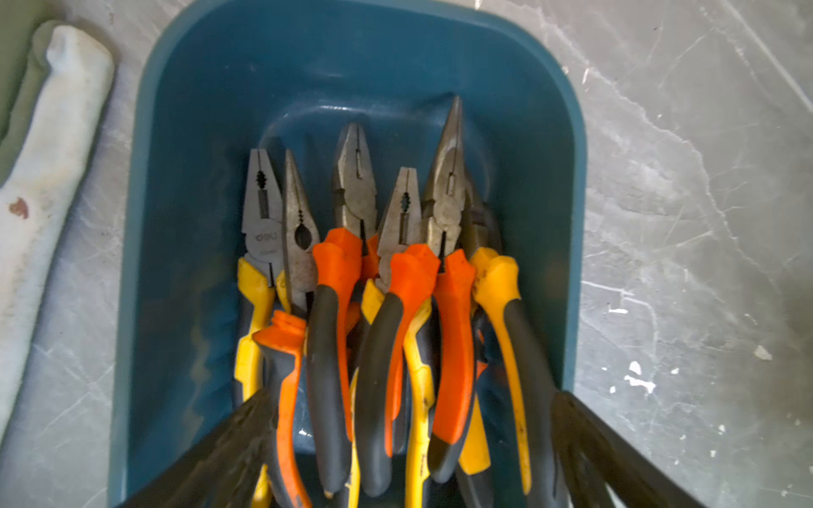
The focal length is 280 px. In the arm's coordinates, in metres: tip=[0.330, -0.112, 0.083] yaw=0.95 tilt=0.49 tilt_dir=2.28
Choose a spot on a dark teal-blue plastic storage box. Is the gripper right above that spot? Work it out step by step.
Dark teal-blue plastic storage box: at (197, 132)
Going straight down, the gripper lands at: (398, 357)
Error right in the image ≈ -0.080 m
Error up in the image ≈ 0.094 m
Image right, in the arm's axes = (cos(yaw), sin(yaw)) = (cos(0.95), sin(0.95)) = (0.582, 0.813)
Image up, in the arm's axes = (-sin(yaw), cos(yaw)) = (-0.813, 0.582)
Move = error right × image right + error up × image up = -0.080 × (0.582, 0.813) + 0.094 × (-0.813, 0.582) = (-0.123, -0.010) m
Goal = tip + move = (0.330, -0.112) + (-0.123, -0.010) = (0.207, -0.122) m
Distance to move = √((-0.123)² + (-0.010)²) = 0.123 m
Lined up (within 0.02 m)? 0.123 ≥ 0.02, so no
